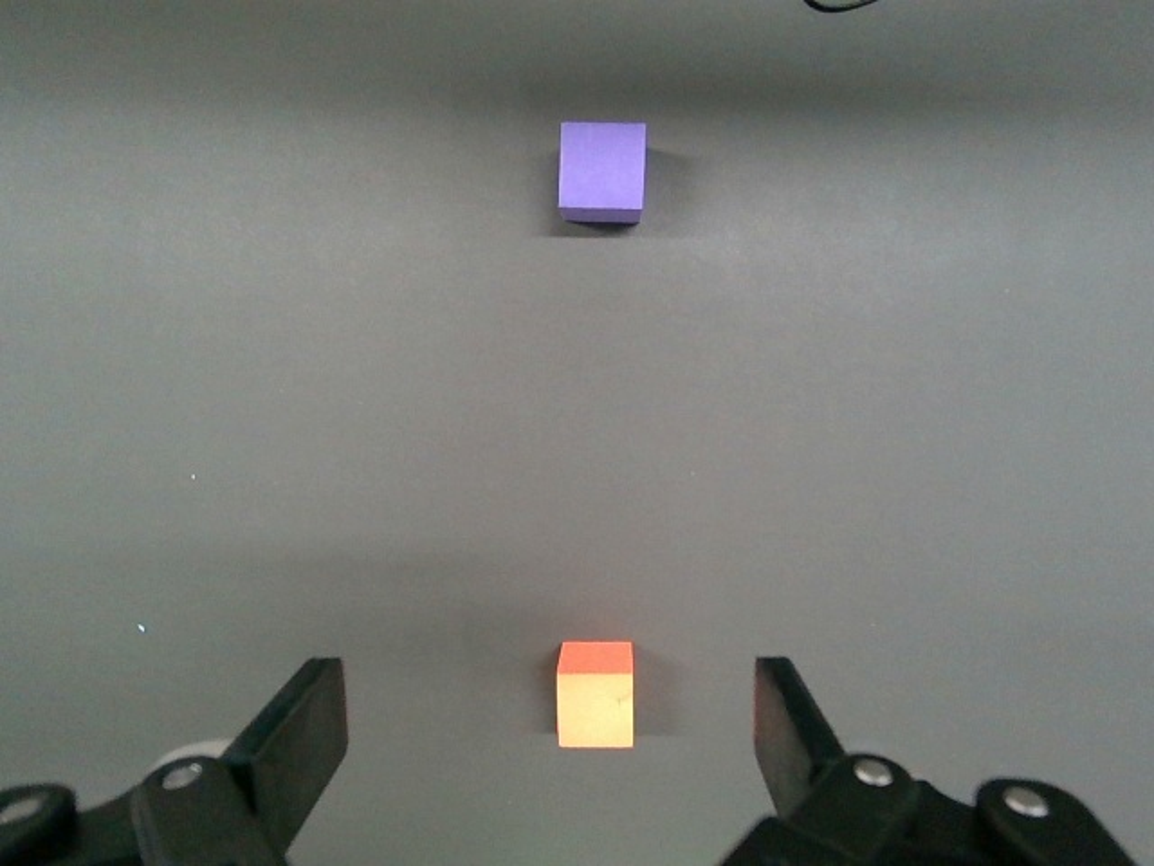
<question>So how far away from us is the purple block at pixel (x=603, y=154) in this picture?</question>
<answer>roughly 50.3 cm</answer>
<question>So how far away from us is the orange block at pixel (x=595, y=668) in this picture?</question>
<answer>roughly 56.2 cm</answer>
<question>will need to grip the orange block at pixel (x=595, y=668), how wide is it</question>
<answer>roughly 5.9 cm</answer>
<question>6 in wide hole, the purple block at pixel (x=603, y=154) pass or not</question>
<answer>yes</answer>
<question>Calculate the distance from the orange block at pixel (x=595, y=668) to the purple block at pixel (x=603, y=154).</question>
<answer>roughly 39.5 cm</answer>
